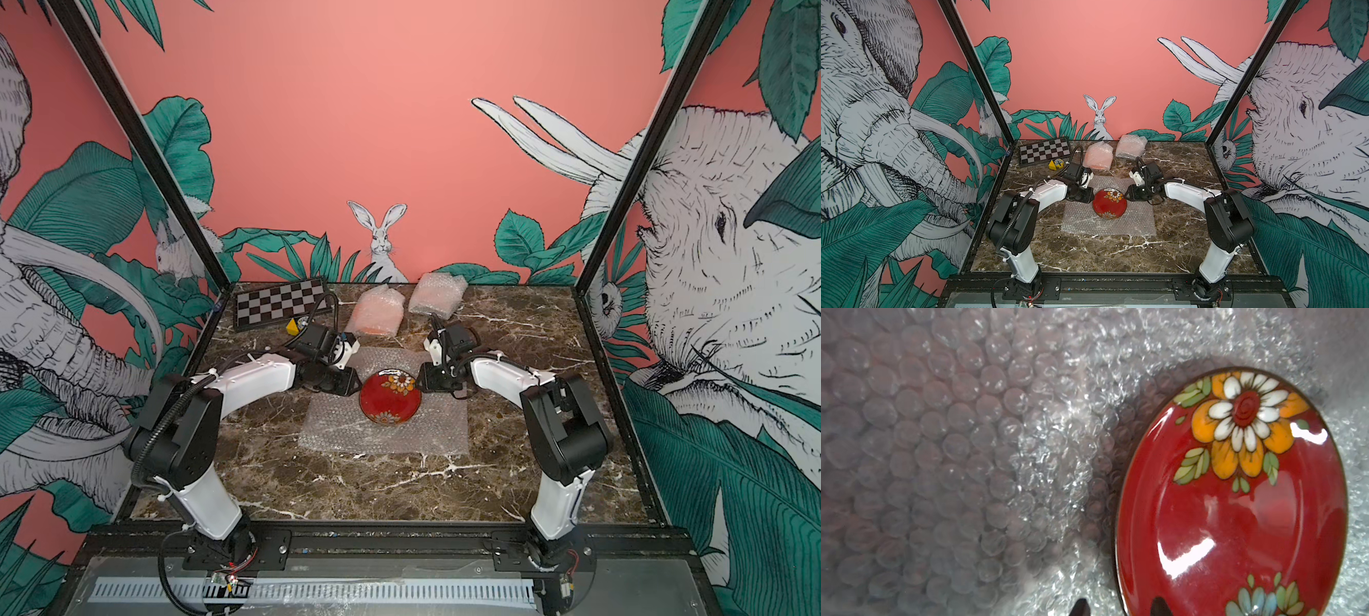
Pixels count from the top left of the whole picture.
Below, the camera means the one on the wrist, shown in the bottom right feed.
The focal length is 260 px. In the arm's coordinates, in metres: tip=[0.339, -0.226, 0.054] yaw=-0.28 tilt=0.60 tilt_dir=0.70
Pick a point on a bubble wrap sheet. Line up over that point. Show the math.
Bubble wrap sheet: pixel (996, 440)
Going straight down, the gripper lands at: (1092, 571)
Offset right in the picture ≈ -0.044 m
Offset up in the picture ≈ 0.061 m
Picture right, in the arm's axes = (cos(yaw), sin(yaw)) = (cos(-0.28), sin(-0.28)) = (0.961, -0.276)
Picture up, in the arm's axes = (-sin(yaw), cos(yaw)) = (0.276, 0.961)
Move = offset right × picture right + offset up × picture up = -0.044 × (0.961, -0.276) + 0.061 × (0.276, 0.961) = (-0.025, 0.071) m
New position = tip + move = (0.339, -0.226) + (-0.025, 0.071) = (0.314, -0.155) m
Distance to move = √((-0.025)² + 0.071²) = 0.075 m
Lined up to begin with (within 0.02 m)? 0.075 ≥ 0.02, so no
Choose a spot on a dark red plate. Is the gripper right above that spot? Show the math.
Dark red plate: pixel (1230, 528)
Going straight down, the gripper lands at: (1092, 571)
Offset right in the picture ≈ 0.080 m
Offset up in the picture ≈ 0.016 m
Picture right, in the arm's axes = (cos(yaw), sin(yaw)) = (cos(-0.28), sin(-0.28)) = (0.961, -0.276)
Picture up, in the arm's axes = (-sin(yaw), cos(yaw)) = (0.276, 0.961)
Move = offset right × picture right + offset up × picture up = 0.080 × (0.961, -0.276) + 0.016 × (0.276, 0.961) = (0.081, -0.007) m
New position = tip + move = (0.339, -0.226) + (0.081, -0.007) = (0.420, -0.233) m
Distance to move = √(0.081² + (-0.007)²) = 0.081 m
Lined up (within 0.02 m)? 0.081 ≥ 0.02, so no
